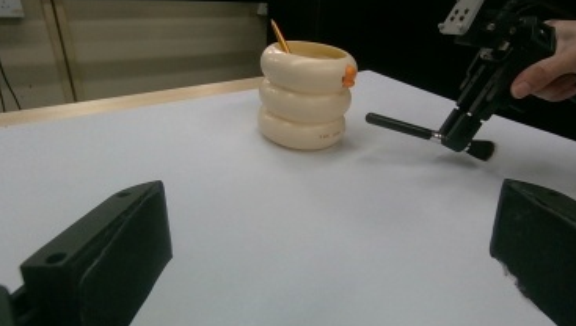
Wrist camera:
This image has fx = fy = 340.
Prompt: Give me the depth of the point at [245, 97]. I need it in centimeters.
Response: Somewhere near 49.4 cm.

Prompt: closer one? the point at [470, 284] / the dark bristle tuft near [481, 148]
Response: The point at [470, 284] sits closer.

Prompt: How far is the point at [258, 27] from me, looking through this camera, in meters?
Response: 1.851 m or so.

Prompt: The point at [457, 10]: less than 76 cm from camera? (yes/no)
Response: Yes

